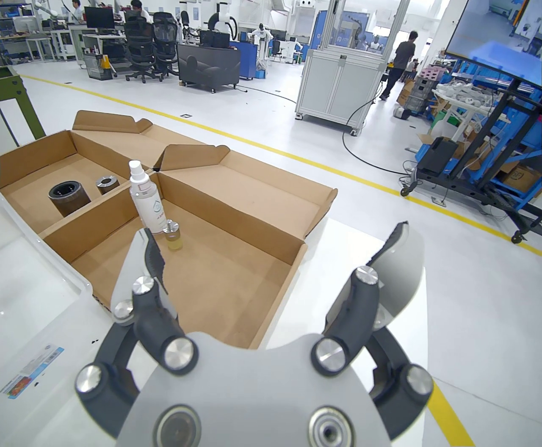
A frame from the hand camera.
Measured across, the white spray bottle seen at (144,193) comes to four centimetres.
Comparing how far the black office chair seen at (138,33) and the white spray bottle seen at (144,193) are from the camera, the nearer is the white spray bottle.
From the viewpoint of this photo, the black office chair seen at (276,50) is six hundred twelve centimetres away.
